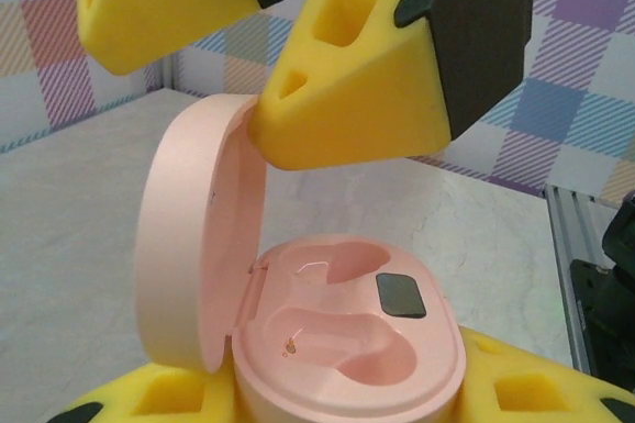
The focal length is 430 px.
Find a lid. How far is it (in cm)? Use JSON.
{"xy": [199, 230], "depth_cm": 5.3}
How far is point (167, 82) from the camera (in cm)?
84.4
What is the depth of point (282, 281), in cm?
8.4
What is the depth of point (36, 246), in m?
0.42
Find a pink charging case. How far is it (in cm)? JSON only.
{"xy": [337, 325], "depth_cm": 7.6}
